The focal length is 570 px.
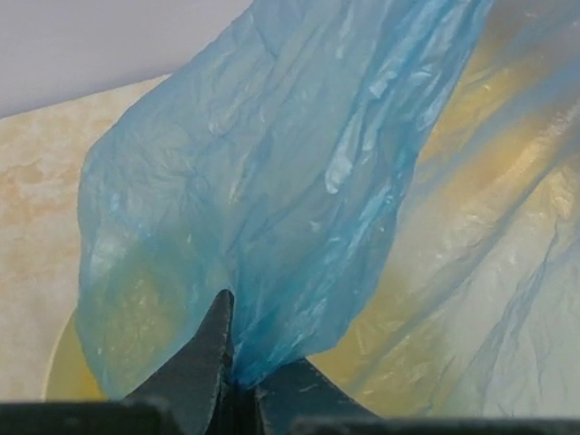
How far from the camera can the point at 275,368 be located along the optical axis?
0.297 ft

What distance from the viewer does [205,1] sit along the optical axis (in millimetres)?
637

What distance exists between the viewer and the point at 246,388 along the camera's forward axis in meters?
0.085

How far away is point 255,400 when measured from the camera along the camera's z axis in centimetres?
7.8

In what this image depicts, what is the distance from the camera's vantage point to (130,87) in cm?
67.8

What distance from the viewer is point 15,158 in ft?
1.962

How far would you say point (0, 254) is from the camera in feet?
1.795

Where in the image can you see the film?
(307, 175)

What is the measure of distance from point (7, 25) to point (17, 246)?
21.7cm

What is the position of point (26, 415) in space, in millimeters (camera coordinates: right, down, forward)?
(-15, 12, 32)

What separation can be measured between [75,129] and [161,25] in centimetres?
15.3

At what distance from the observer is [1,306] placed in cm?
52.5

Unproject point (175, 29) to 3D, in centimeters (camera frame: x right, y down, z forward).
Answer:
(-13.2, -21.6, 64.7)
